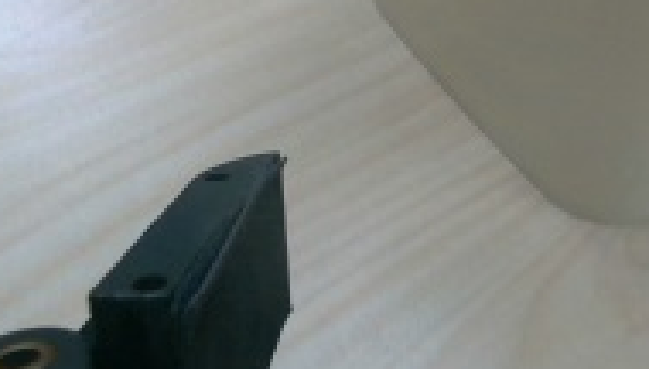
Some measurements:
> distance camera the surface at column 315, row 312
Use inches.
Approx. 8.1 inches
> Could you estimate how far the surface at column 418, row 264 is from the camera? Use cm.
Approx. 21.2 centimeters
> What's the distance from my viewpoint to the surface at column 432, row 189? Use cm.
Approx. 22.6 centimeters
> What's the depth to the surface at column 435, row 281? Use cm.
Approx. 20.9 centimeters
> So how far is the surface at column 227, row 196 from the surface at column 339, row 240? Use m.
Approx. 0.128 meters
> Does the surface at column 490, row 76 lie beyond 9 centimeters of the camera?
Yes
